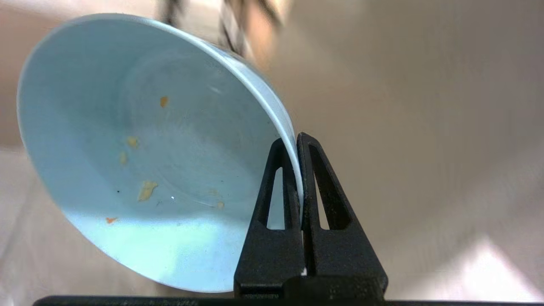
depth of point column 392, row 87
0.330 metres, roughly.

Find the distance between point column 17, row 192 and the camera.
0.671 metres or so.

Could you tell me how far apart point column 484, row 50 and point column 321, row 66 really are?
My estimate is 0.257 metres.

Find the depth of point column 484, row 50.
0.241 metres.

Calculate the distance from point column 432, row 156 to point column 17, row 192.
About 0.895 metres.

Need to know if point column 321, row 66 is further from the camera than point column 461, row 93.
Yes.

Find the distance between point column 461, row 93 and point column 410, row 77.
Roughly 0.064 metres.

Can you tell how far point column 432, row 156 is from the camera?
0.279 metres or so.

